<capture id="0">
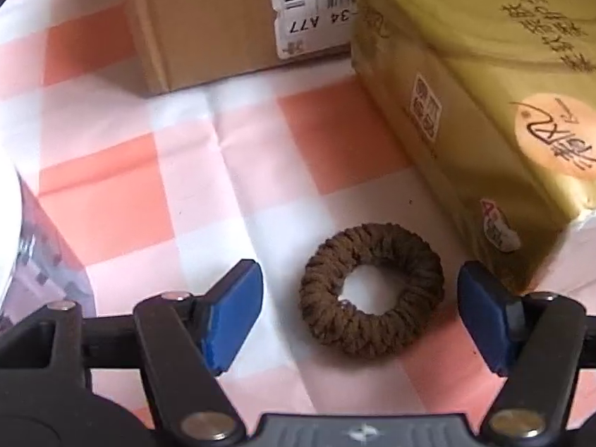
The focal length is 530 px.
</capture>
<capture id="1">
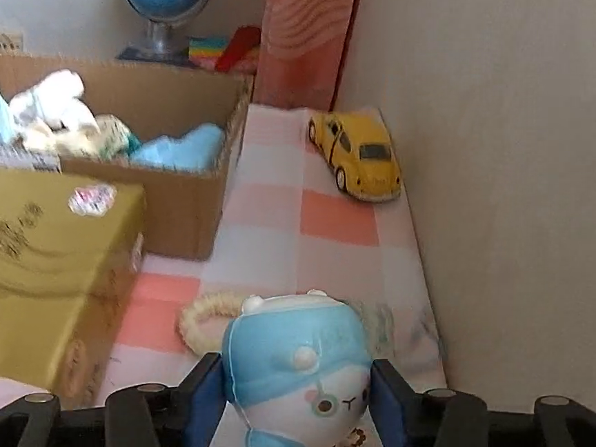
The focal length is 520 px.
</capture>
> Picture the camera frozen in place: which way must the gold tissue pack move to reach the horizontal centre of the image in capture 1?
right
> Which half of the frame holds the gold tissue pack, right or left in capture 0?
right
